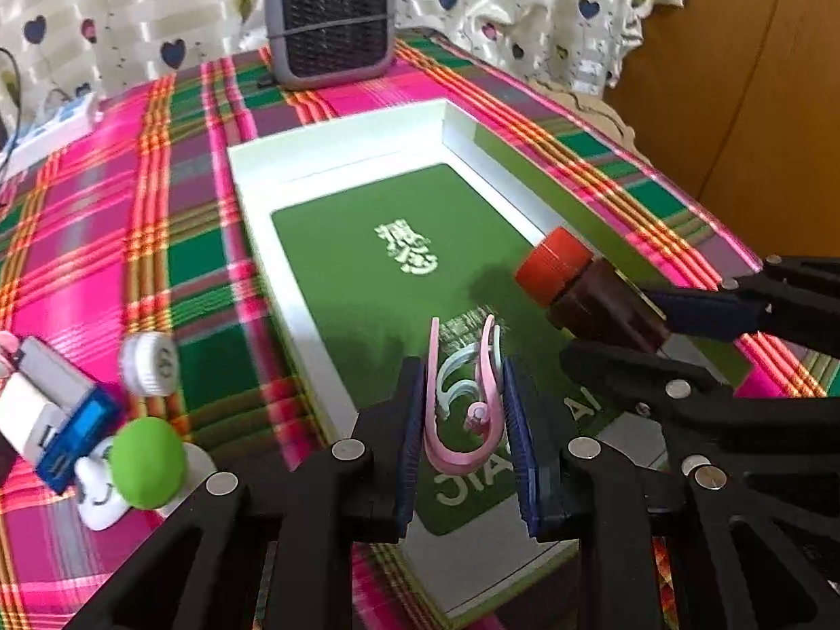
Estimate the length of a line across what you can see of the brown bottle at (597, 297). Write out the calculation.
True size ≈ 2.7 cm
Edges: (567, 331), (620, 272)
Apparent size = √((620 - 567)² + (331 - 272)²) = 79 px
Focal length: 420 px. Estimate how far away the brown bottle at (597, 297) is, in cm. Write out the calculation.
Depth = focal length × true size / apparent size = 420 × 2.7 / 79 = 14.4 cm
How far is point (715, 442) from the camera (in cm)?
8.2
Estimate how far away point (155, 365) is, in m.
0.129
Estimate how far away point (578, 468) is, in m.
0.071
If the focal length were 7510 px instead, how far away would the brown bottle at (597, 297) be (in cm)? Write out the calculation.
Depth = focal length × true size / apparent size = 7510 × 2.7 / 79 = 256.7 cm
